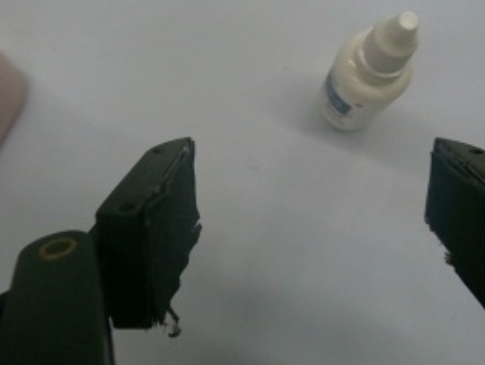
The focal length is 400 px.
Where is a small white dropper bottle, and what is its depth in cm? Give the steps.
Pixel: (367, 75)
Opposite edges: (347, 41), (397, 98)
Apparent size = √((397 - 347)² + (98 - 41)²) = 76 px
Real size ≈ 2.9 cm
Distance = focal length · real size / apparent size = 400 · 2.9 / 76 = 15.3 cm
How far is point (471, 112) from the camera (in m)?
0.209
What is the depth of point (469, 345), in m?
0.186
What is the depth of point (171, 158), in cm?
8.7
